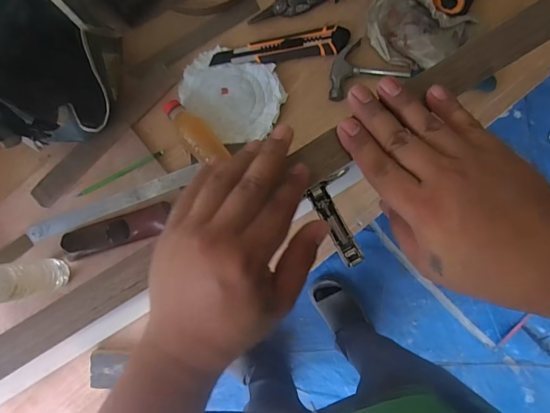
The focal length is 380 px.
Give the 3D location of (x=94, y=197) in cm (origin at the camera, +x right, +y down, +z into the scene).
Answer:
(-31.0, -1.6, 65.4)

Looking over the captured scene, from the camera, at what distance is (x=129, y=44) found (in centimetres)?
67.1

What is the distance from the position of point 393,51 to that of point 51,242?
0.66m

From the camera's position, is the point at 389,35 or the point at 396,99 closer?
the point at 396,99

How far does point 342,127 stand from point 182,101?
1.469 feet

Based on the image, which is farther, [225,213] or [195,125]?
[195,125]

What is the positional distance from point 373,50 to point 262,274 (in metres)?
0.51

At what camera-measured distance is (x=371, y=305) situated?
46.80 inches

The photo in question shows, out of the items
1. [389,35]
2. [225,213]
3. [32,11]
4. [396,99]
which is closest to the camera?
[225,213]

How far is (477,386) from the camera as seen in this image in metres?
1.13

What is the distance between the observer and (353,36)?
622 mm

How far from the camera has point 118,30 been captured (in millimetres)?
666

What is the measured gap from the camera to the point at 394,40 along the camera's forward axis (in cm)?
60.2

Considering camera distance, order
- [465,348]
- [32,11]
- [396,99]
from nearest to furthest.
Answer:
[396,99] < [32,11] < [465,348]

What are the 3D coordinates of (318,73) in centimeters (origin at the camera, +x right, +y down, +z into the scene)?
(7.1, -21.9, 62.5)

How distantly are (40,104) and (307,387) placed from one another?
1.05 m

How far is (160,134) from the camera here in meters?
0.65

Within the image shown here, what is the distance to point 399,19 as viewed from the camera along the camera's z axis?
0.60m

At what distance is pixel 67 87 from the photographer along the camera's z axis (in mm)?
573

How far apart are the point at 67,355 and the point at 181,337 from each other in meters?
0.56

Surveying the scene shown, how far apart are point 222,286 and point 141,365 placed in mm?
78

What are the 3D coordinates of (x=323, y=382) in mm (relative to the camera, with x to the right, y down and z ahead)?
(151, 551, 1189)

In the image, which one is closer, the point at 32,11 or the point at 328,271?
the point at 32,11
